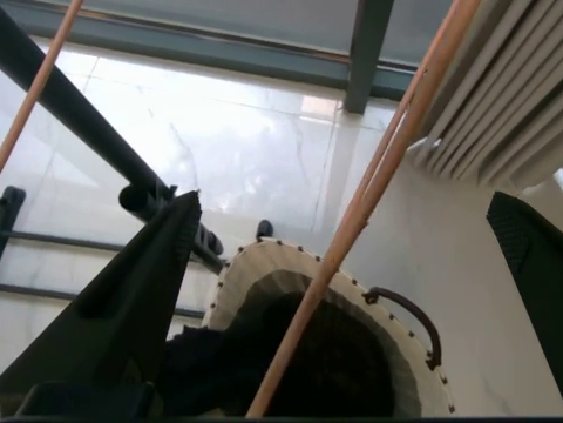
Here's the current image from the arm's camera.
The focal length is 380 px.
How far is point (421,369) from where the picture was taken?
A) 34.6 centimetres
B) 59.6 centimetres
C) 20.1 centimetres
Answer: B
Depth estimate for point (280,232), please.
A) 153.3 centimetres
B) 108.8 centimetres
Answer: B
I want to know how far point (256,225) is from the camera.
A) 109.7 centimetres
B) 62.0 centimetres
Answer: A
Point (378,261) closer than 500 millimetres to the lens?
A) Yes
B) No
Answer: B
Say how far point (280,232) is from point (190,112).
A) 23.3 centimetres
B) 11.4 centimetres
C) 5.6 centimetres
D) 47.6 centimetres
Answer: D
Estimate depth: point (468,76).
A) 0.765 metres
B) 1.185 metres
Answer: A
